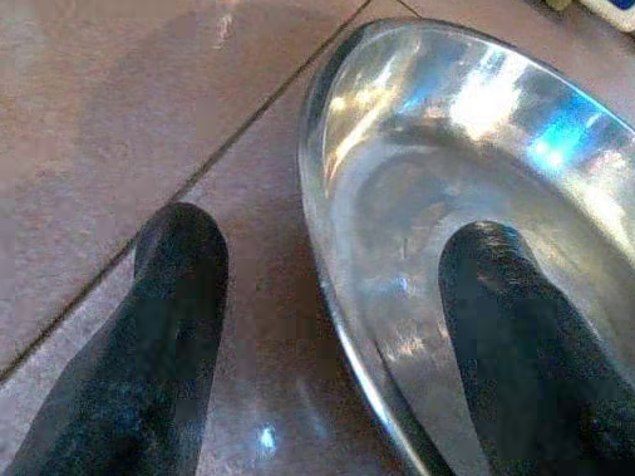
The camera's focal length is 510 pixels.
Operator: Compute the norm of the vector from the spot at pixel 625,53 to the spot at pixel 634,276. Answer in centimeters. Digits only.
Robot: 25
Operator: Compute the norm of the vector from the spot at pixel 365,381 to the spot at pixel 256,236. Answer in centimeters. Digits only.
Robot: 6
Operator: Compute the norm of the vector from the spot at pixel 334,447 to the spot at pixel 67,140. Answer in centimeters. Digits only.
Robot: 9
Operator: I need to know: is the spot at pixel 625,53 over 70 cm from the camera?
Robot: No.
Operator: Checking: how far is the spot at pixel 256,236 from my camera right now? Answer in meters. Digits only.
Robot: 0.13
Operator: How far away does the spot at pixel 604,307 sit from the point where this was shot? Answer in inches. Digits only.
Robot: 7
